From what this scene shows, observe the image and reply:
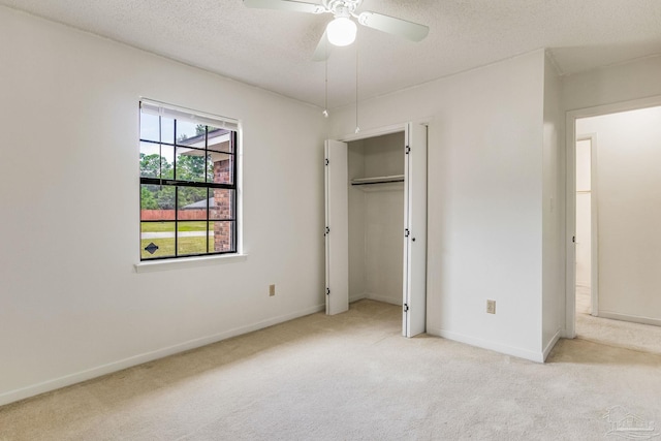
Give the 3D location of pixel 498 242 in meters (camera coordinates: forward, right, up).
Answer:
(3.00, 1.45, -0.19)

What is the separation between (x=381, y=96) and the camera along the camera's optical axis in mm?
3822

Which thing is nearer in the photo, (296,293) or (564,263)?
(564,263)

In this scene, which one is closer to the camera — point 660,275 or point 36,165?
point 36,165

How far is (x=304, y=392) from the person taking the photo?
2.30 meters

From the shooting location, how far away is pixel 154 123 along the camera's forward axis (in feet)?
9.61

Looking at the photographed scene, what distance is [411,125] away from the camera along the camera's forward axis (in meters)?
3.30

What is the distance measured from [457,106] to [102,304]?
3379 mm

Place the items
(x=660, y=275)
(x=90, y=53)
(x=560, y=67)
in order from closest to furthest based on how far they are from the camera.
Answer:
(x=90, y=53)
(x=560, y=67)
(x=660, y=275)

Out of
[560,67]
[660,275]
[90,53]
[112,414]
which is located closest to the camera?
[112,414]

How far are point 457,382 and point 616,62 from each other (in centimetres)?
295

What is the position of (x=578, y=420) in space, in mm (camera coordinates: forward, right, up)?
(1983, 1415, -1142)

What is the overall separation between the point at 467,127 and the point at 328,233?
184cm

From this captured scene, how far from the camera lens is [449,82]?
3.29 metres

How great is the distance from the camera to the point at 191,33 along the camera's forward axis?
2.50 meters

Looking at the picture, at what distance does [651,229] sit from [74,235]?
5.32 metres

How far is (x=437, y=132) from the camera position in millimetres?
3373

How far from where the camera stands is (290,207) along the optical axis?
3898mm

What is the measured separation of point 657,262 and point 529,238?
1.99 metres

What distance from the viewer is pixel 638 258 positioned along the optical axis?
3.74 meters

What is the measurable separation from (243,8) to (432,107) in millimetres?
1984

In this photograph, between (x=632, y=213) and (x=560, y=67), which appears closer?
(x=560, y=67)

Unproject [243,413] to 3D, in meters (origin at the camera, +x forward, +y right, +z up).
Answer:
(2.06, -0.52, -1.14)
